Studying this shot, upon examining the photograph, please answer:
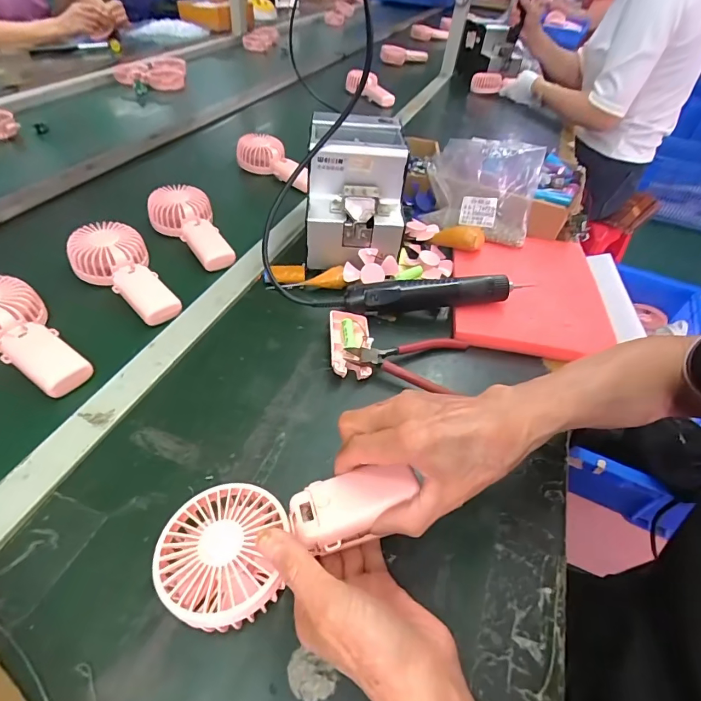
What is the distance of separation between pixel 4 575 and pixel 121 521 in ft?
0.249

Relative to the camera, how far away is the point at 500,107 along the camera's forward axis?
1120 millimetres

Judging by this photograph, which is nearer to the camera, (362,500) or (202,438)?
(362,500)

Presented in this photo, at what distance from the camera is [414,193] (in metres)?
0.652

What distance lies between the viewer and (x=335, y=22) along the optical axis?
1688 millimetres

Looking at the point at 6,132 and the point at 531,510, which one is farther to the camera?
the point at 6,132

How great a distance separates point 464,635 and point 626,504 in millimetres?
475

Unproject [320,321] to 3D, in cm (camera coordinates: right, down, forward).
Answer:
(-3.6, -3.5, 49.2)

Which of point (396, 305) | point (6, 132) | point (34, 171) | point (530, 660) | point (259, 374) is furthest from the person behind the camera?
point (34, 171)

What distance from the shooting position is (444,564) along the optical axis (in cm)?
32.3

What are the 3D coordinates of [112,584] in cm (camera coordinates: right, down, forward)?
(-16.9, 16.6, 29.5)

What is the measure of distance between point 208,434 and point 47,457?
5.16 inches

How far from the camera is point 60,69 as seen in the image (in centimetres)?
112.0

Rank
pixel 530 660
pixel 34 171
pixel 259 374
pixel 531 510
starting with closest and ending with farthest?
pixel 530 660, pixel 531 510, pixel 259 374, pixel 34 171

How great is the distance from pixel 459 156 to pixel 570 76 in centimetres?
99.4

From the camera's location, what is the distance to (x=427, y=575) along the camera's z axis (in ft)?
1.040

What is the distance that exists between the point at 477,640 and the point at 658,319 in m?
0.866

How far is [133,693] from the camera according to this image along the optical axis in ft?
0.828

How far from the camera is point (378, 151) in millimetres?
507

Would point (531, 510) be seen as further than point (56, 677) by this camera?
Yes

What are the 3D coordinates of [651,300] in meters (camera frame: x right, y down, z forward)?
(0.647, -0.107, 0.892)

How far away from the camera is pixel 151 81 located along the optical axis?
1014 millimetres

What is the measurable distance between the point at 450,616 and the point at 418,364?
24.1 cm
